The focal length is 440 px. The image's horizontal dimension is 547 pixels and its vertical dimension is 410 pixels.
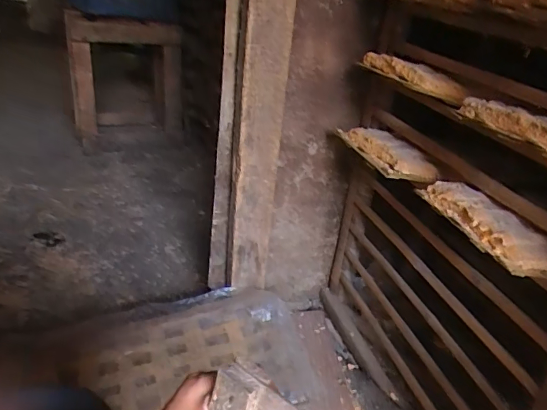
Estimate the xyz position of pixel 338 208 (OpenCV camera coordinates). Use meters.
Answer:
(0.162, 0.009, 1.080)

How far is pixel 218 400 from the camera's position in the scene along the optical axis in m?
0.286

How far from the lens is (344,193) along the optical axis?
1062 millimetres

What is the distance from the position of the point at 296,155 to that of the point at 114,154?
137.3cm

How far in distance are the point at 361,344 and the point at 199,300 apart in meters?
0.395

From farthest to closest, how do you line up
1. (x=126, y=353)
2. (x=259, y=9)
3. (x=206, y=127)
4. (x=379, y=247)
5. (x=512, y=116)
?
1. (x=206, y=127)
2. (x=379, y=247)
3. (x=126, y=353)
4. (x=259, y=9)
5. (x=512, y=116)

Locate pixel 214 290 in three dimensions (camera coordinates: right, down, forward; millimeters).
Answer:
(-137, 200, 1048)

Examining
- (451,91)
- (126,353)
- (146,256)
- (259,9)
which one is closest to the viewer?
(451,91)

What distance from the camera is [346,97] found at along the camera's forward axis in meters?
0.950

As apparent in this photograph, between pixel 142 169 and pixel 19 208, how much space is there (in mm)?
463

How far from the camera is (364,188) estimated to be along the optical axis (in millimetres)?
1009

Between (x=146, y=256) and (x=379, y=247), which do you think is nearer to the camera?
(x=379, y=247)

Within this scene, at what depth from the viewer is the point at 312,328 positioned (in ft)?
3.571

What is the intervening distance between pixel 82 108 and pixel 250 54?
4.772 feet

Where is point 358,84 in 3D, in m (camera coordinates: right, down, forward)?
(0.180, -0.254, 0.919)

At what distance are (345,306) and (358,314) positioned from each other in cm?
4.2

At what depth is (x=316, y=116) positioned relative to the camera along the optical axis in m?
0.963

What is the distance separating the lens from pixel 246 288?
3.458 ft

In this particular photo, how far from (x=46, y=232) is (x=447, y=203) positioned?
1329 millimetres

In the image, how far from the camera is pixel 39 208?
1670 millimetres

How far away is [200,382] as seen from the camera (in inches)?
11.95

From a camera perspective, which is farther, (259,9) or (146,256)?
(146,256)

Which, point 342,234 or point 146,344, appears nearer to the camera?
point 146,344
